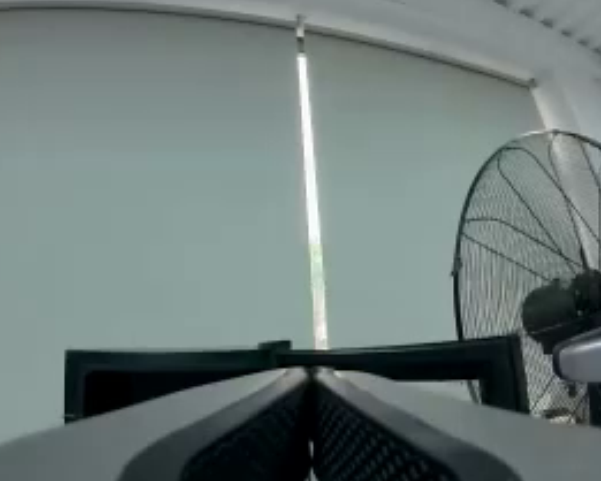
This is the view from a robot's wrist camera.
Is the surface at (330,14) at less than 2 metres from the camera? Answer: yes
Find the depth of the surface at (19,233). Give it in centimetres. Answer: 103.3 centimetres
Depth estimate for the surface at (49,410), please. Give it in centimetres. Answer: 94.6 centimetres
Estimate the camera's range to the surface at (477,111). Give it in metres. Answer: 1.771 metres
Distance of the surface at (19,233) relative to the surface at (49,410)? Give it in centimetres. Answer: 61.1 centimetres
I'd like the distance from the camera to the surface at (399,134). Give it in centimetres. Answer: 156.0 centimetres
